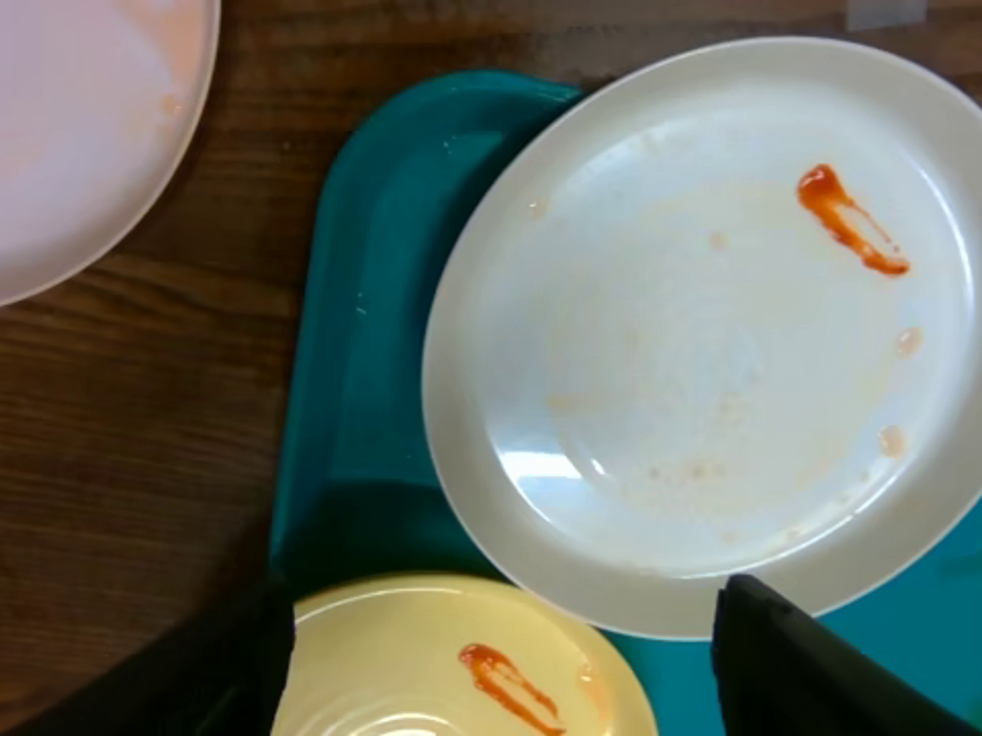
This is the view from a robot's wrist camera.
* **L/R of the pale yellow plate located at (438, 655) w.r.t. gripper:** left
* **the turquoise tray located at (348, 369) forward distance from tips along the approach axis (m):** 0.122
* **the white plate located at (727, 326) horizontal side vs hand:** right
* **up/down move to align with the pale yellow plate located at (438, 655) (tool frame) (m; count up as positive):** -0.125
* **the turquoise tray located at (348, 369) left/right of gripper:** left
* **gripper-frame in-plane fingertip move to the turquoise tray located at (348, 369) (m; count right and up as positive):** -0.049, -0.022
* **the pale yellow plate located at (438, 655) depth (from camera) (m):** 0.239
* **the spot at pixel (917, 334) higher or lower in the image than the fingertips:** higher
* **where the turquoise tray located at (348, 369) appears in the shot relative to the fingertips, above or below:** above
